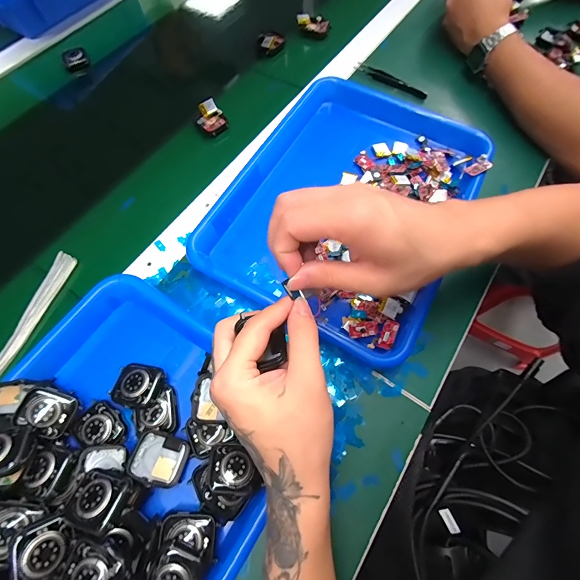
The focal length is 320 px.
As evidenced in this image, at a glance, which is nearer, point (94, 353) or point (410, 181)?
point (94, 353)

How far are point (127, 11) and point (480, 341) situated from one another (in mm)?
1207

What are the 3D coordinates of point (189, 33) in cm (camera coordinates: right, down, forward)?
(-32.1, -82.1, 101.9)

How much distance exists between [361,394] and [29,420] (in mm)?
287

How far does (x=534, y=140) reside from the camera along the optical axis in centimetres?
42.7

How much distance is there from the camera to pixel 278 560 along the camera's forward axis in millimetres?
183

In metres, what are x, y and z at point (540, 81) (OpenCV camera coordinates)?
(0.312, -0.259, 0.396)

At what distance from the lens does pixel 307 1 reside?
977mm

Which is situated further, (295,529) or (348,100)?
(348,100)

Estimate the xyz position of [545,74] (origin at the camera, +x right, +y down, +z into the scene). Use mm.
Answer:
(319, -269, 396)

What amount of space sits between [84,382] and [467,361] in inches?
42.15

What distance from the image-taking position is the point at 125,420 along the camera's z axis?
0.285 meters

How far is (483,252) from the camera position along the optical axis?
0.706 ft

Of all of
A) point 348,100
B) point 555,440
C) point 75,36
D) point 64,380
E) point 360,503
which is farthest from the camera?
point 75,36

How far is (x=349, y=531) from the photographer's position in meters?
0.260

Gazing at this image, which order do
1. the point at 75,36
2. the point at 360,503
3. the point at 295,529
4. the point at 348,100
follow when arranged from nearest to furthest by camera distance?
the point at 295,529 < the point at 360,503 < the point at 348,100 < the point at 75,36

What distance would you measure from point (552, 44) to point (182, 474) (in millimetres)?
776

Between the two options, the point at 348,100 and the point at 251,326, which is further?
the point at 348,100

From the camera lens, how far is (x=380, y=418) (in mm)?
299

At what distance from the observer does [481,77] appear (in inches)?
18.06

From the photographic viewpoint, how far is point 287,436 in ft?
0.606

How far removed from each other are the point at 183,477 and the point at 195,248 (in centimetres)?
21.2

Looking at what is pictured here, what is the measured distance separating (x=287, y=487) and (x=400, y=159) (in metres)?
0.385
